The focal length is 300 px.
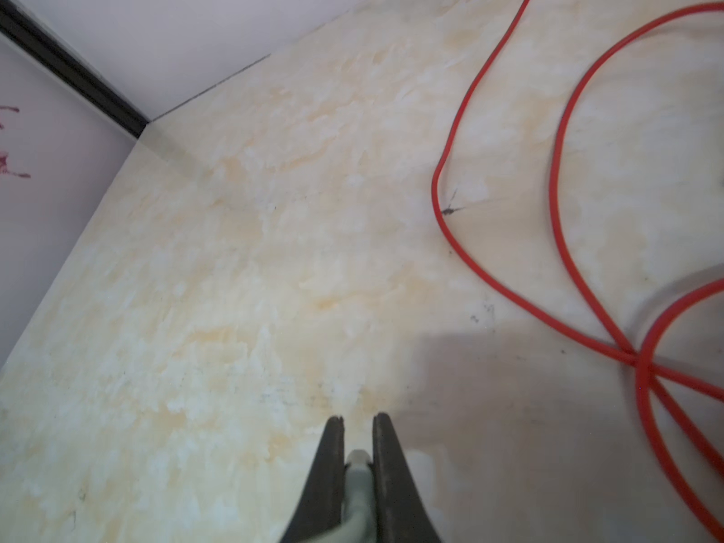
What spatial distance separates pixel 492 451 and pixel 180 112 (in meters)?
0.57

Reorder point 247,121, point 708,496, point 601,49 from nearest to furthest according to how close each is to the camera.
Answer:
point 708,496 → point 601,49 → point 247,121

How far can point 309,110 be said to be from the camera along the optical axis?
0.29 metres

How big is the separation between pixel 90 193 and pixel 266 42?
0.38 meters

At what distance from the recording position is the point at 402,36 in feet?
0.87

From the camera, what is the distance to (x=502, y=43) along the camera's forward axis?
201 mm

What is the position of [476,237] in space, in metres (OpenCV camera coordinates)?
(0.057, -0.016, 0.154)

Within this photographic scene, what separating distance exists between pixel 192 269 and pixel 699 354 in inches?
11.96

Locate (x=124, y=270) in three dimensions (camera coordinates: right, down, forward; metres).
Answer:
(-0.255, -0.001, 0.324)

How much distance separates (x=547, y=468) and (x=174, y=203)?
1.253ft

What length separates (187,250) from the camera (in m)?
0.28

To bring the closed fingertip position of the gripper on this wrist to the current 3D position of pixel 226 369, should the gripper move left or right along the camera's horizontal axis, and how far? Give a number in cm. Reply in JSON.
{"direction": "left", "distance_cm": 8.4}

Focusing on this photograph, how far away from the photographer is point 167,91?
0.51 m

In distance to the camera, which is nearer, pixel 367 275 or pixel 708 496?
pixel 708 496

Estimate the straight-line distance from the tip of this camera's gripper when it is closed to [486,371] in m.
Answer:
0.06

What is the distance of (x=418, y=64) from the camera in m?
0.24

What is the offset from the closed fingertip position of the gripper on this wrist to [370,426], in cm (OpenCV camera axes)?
(0.6, 1.9, 4.5)

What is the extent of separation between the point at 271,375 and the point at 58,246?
1.718 feet

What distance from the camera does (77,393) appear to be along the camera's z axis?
0.872 feet

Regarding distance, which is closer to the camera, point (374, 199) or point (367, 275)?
point (367, 275)

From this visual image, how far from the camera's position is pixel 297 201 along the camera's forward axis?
235 mm

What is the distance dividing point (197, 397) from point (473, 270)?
18.4cm

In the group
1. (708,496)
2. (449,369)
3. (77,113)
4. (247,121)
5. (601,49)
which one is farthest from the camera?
(77,113)

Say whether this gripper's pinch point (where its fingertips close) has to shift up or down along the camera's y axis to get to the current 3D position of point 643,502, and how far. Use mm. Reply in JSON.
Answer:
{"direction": "down", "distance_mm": 18}

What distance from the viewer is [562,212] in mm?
139

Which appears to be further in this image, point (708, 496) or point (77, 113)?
point (77, 113)

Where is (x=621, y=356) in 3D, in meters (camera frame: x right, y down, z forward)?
(0.089, 0.027, 0.108)
